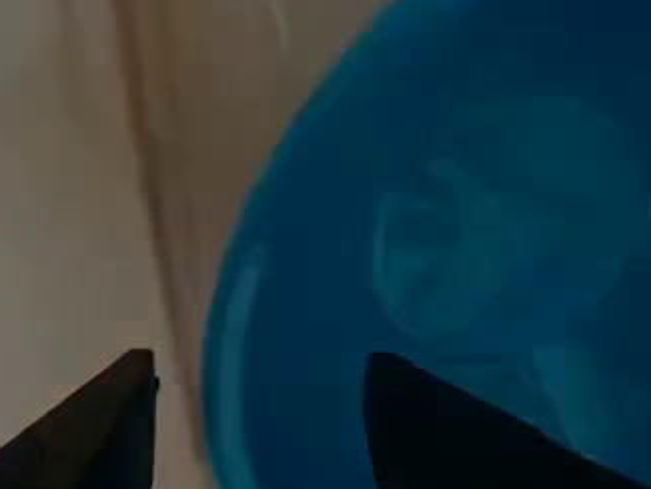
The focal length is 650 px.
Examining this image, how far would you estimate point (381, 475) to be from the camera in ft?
0.328

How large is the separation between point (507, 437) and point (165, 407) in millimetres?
123

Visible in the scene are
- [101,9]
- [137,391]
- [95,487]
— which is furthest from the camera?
[101,9]

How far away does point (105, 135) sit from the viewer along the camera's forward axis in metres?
0.148

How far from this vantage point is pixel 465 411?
0.085 m

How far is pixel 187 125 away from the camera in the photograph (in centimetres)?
15.2

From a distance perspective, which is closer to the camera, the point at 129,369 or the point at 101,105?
the point at 129,369

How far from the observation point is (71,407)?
0.077m

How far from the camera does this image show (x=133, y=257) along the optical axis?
0.528 feet

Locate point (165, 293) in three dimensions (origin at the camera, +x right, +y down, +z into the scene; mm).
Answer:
(-42, 13, 166)

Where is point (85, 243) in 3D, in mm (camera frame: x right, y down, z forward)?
(-60, 0, 157)

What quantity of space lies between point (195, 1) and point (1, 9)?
4.3cm

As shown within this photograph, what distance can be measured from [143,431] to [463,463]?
1.61 inches

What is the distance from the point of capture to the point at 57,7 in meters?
0.136

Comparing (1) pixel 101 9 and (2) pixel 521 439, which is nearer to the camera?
(2) pixel 521 439

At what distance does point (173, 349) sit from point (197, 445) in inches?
1.33

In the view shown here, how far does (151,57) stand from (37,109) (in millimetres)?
29

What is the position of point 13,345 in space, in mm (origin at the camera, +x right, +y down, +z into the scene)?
(-83, 27, 162)

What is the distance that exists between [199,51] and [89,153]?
0.035m

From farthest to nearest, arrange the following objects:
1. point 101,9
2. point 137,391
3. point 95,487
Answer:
point 101,9, point 137,391, point 95,487

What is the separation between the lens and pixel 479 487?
0.241ft

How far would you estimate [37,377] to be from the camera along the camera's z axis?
167mm

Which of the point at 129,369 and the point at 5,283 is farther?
the point at 5,283
